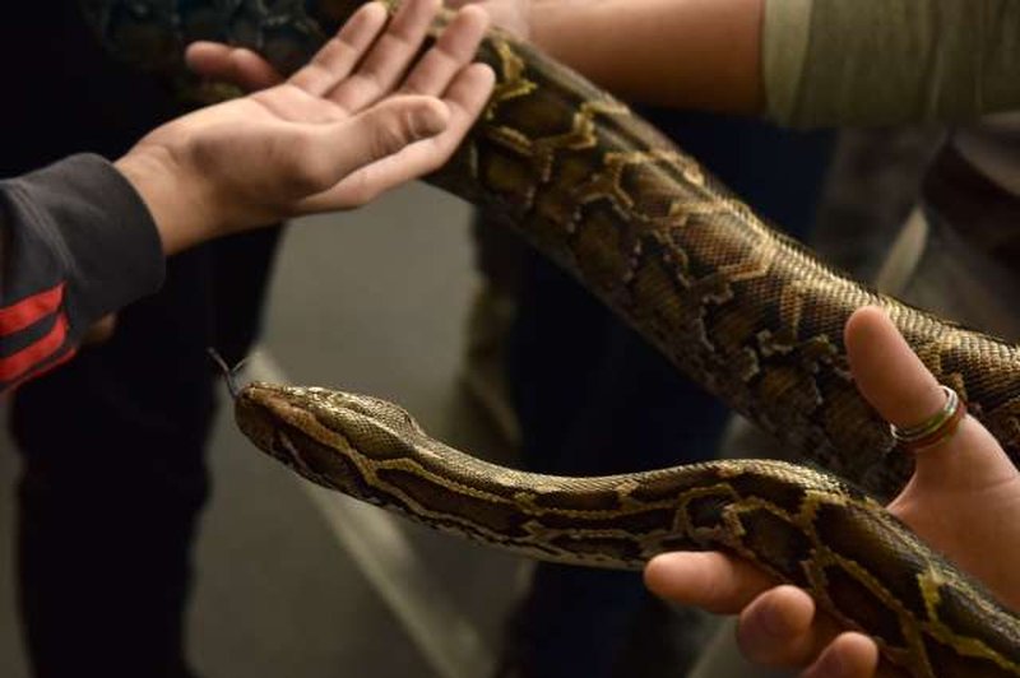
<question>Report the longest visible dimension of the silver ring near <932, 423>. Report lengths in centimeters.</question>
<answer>approximately 2.1 cm</answer>
